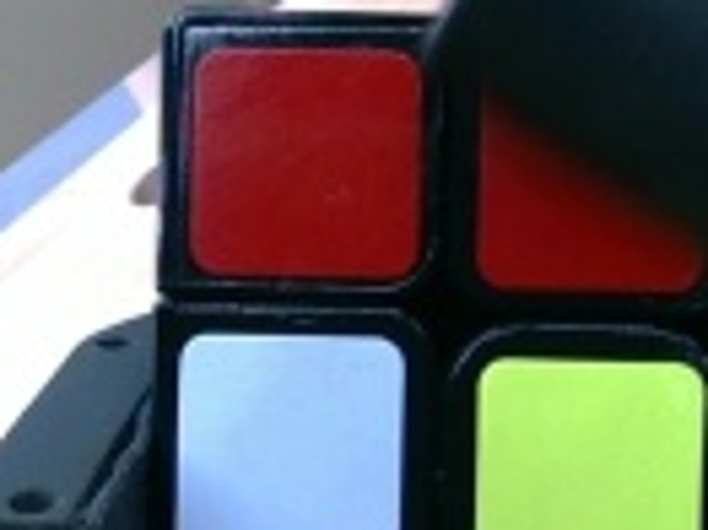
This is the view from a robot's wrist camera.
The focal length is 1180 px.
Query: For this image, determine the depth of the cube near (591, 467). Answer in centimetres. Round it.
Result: 8 cm
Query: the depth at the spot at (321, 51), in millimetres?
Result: 81 mm
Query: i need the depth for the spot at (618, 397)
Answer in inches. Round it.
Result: 3 in
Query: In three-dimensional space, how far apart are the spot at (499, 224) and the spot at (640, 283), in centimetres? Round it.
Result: 1 cm
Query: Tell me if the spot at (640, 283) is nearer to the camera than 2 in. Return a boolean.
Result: False
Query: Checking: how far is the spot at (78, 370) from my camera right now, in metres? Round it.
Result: 0.09 m
